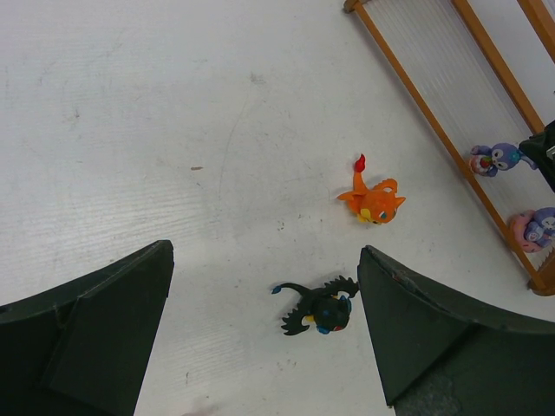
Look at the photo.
Sorting by position in the frame with the highest in the image listed first, which of the small purple toy seen at column 488, row 159 or the black winged toy seen at column 321, row 305 comes first? the small purple toy
Turn the image a quarter turn counterclockwise. Which of the black winged toy seen at column 321, row 305 or the small purple toy seen at column 488, row 159 would then be further right? the black winged toy
If a robot that mixes up left and right were told to grab the one on the left in this view, which of the small purple toy seen at column 488, row 159 or the black winged toy seen at column 321, row 305 would it grab? the small purple toy
Should the gripper head right in the camera's view if it wants to get sideways closer to the orange toy seen at column 376, row 204? yes
To find the black winged toy seen at column 321, row 305 in the image after spotting the small purple toy seen at column 488, row 159, should I look left or right? left
